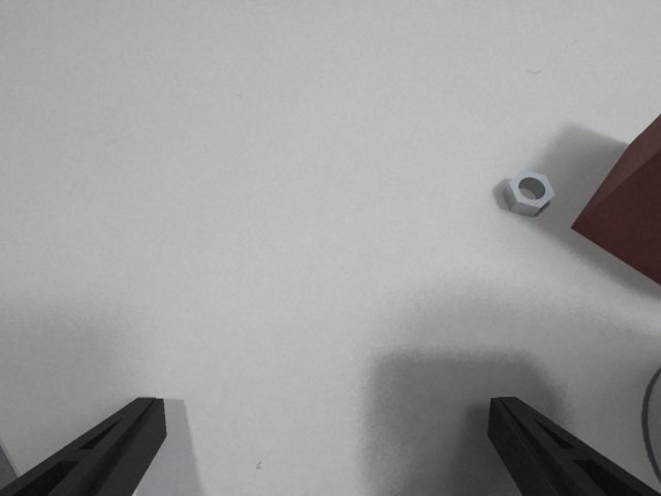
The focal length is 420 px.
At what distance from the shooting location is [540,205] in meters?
0.133

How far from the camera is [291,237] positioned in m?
0.138

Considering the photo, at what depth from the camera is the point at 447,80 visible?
16.4 cm

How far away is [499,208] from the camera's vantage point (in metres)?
0.141

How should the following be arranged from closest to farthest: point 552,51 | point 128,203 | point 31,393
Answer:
point 31,393 < point 128,203 < point 552,51

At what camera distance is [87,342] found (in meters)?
0.125

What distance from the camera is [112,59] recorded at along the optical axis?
0.172 m

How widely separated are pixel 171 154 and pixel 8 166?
0.059 m

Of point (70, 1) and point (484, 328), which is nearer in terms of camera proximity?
point (484, 328)

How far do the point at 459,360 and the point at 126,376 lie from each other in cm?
9.7

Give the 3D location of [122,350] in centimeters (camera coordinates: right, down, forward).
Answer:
(-6.2, 3.1, 12.4)

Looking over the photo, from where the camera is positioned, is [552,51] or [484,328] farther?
[552,51]

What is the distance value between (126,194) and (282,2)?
11.0cm

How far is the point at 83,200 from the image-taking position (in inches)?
5.72

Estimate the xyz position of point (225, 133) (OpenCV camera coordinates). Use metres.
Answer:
(-0.039, -0.043, 0.156)

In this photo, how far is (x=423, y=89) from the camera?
163 millimetres

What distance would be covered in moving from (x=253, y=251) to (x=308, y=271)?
19 millimetres
